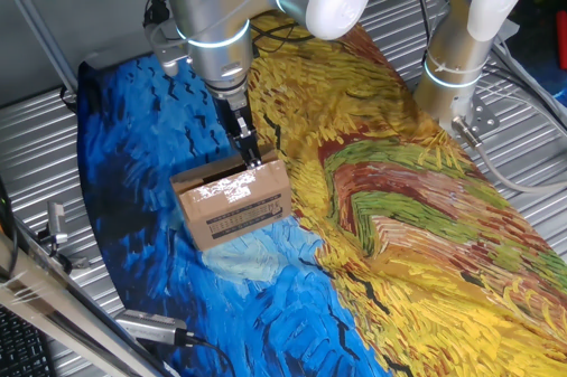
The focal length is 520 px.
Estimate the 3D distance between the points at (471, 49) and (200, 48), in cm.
54.8
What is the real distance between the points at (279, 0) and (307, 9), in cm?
5.5
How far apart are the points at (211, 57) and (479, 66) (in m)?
0.590
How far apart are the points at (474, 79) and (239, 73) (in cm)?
56.1
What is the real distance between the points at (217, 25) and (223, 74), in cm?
9.1
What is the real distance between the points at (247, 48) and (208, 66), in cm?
6.0
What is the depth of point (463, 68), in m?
1.050
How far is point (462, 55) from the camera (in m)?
1.020
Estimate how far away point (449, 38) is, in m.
1.005
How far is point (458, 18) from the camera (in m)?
0.959
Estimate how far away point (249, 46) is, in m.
0.748
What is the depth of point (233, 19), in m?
0.677
